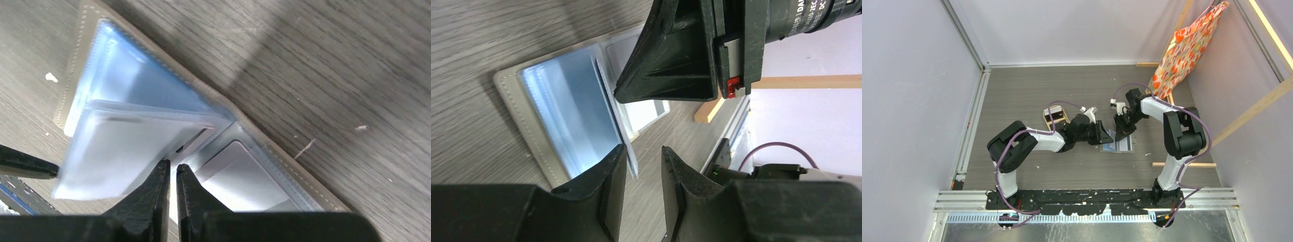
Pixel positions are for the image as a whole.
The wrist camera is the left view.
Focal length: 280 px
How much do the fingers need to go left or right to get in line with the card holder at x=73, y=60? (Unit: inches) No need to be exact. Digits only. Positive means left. +2
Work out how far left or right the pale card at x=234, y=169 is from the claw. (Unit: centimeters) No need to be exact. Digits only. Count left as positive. -3
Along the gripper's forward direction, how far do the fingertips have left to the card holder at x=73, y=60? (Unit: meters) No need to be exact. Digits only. 0.05
